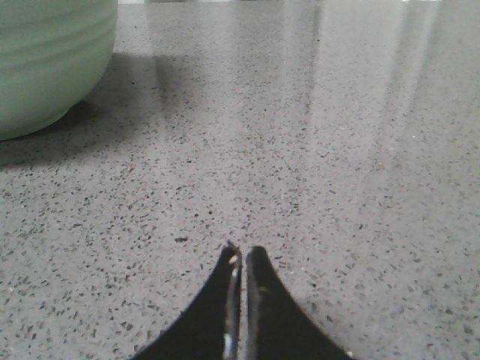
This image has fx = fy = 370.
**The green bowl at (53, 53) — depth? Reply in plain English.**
The z-distance from the camera to the green bowl at (53, 53) is 19.9 centimetres.

